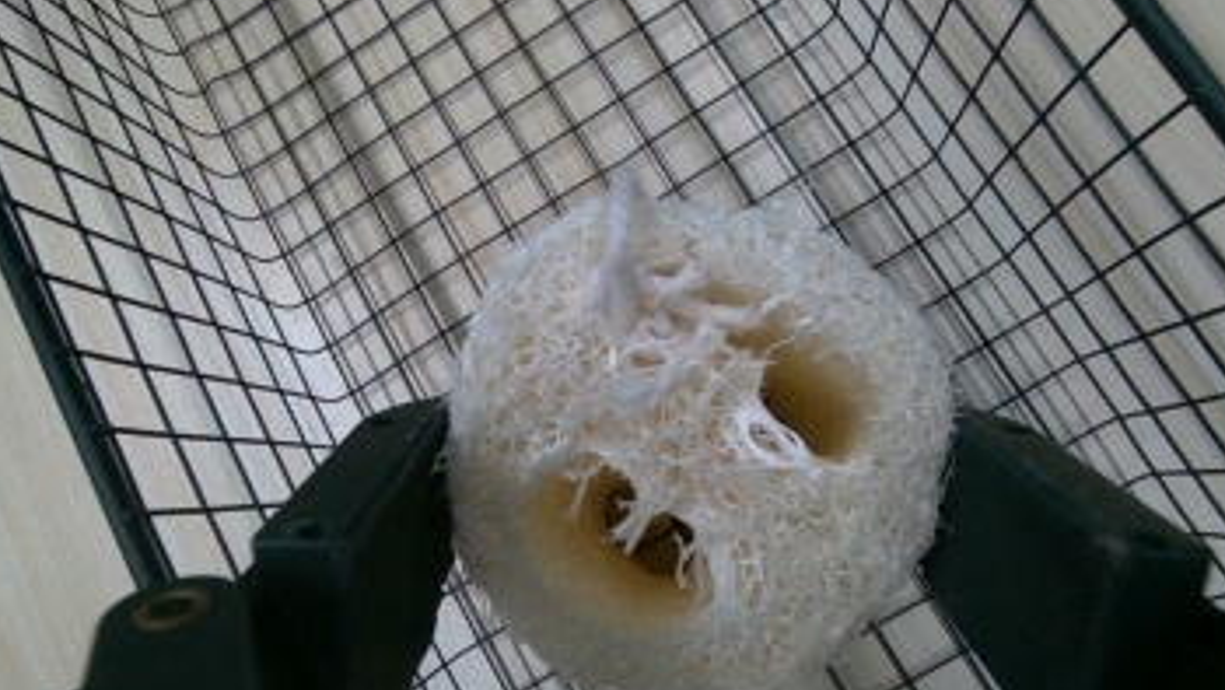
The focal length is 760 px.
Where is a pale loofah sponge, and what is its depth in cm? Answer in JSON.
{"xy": [701, 394], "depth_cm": 7.6}
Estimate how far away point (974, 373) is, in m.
0.162
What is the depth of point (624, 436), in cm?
7.6
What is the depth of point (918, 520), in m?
0.083
